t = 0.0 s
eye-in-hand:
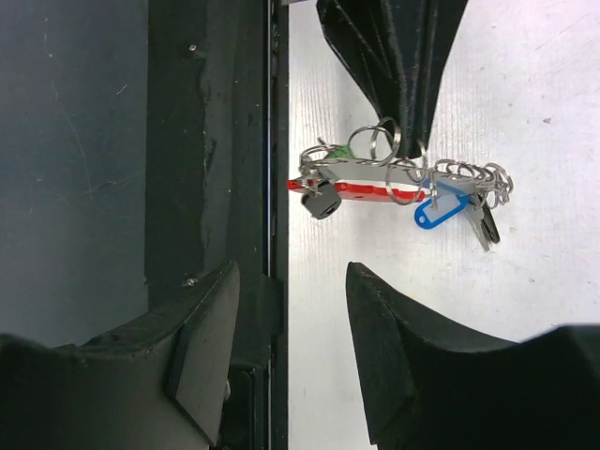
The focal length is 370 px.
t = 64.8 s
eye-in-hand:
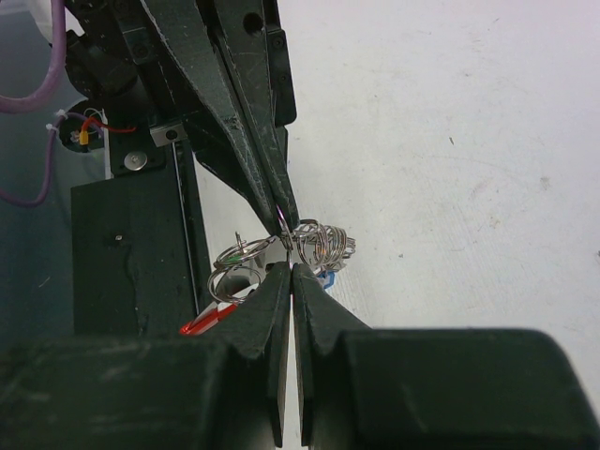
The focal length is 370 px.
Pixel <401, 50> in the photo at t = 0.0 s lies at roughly 14.4 centimeters from the camera.
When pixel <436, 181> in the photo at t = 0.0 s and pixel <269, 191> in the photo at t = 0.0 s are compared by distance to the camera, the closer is pixel <436, 181> in the photo at t = 0.0 s.
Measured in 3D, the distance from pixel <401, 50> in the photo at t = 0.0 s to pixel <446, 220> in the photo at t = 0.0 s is 20.4 centimeters.
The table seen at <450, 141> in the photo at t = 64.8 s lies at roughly 50.3 centimeters from the camera.
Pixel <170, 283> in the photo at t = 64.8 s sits 42.6 centimeters from the camera.
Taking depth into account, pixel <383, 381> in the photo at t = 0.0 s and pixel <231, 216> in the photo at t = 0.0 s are 29.6 centimeters apart.
